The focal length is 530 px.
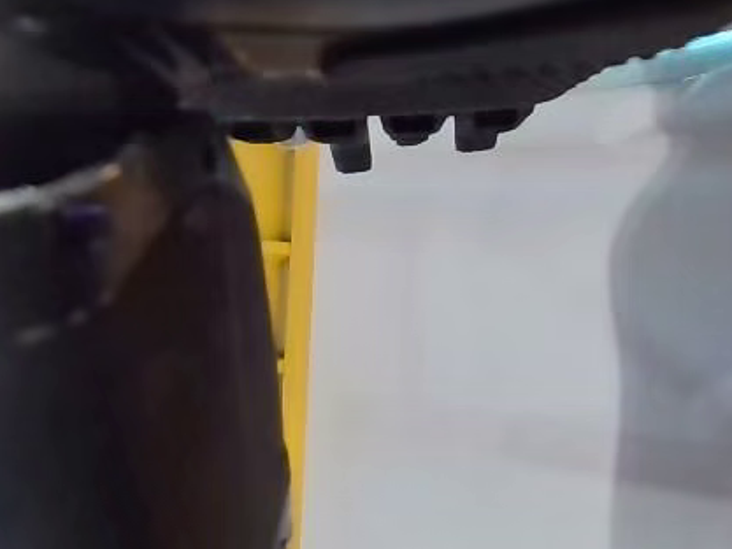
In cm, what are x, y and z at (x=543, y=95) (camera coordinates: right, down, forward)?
(3.1, -3.2, 9.4)

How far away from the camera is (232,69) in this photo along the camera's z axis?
2.74 inches

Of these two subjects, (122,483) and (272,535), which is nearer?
(122,483)

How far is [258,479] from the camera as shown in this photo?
0.082 m

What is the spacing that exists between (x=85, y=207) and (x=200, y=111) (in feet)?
0.095

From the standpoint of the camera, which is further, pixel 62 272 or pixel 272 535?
pixel 272 535

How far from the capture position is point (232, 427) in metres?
0.073

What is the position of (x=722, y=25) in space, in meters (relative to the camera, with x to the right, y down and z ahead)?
(0.052, -0.037, 0.079)

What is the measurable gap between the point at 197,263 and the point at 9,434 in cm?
2.7

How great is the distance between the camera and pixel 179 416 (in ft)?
0.209

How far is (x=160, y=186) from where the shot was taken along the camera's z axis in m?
0.061

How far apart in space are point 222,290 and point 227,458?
0.074 feet

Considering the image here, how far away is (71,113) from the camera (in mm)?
61

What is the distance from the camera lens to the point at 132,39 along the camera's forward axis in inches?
2.40

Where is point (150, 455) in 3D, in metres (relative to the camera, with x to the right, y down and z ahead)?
(-0.024, 0.020, 0.060)

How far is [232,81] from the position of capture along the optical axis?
0.236 feet

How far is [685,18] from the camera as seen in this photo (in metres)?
0.076

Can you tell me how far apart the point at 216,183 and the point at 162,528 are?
1.72 inches

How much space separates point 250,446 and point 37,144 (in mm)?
50

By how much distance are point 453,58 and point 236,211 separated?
1.58 inches

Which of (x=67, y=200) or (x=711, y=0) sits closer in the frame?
(x=67, y=200)
